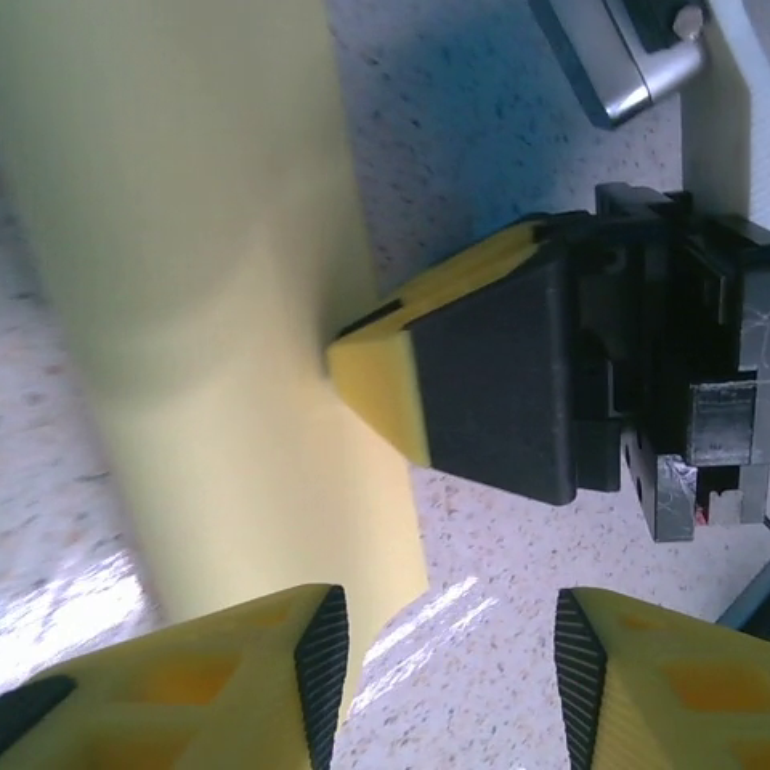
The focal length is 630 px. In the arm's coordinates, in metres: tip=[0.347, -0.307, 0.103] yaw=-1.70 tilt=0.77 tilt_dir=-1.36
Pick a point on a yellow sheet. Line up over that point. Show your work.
Yellow sheet: pixel (170, 132)
Where the gripper would land: (212, 456)
Offset right in the picture ~ -0.004 m
Offset up in the picture ~ 0.077 m
Picture right, in the arm's axes = (cos(yaw), sin(yaw)) = (cos(-1.70), sin(-1.70)) = (-0.129, -0.992)
Picture up, in the arm's axes = (-sin(yaw), cos(yaw)) = (0.992, -0.129)
Move = offset right * picture right + offset up * picture up = -0.004 * (-0.129, -0.992) + 0.077 * (0.992, -0.129) = (0.077, -0.006) m
Target = tip + move = (0.347, -0.307) + (0.077, -0.006) = (0.424, -0.313) m
Distance to move = sqrt(0.077**2 + (-0.006)**2) = 0.077 m
Lined up before moving (within 0.02 m)? 0.077 >= 0.02, so no
